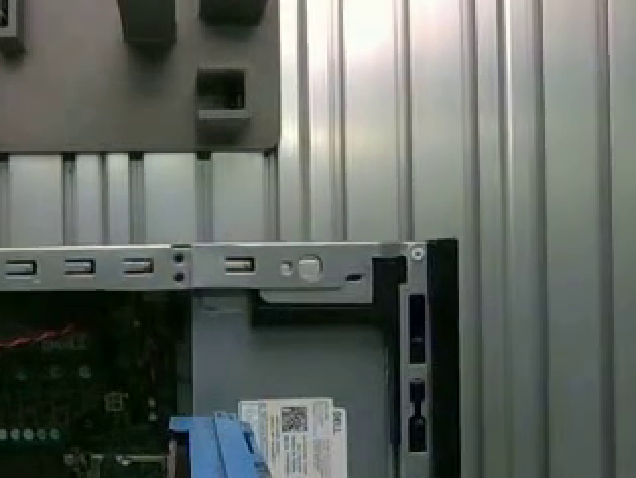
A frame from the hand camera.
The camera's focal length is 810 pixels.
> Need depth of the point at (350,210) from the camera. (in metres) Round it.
Roughly 0.49 m from the viewpoint.
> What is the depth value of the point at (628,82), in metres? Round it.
0.52 m.
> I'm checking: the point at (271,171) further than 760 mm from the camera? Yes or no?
No
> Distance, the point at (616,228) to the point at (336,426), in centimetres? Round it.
They're about 27 cm apart.
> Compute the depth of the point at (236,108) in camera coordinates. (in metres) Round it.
Roughly 0.46 m.
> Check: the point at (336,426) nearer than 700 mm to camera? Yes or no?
Yes
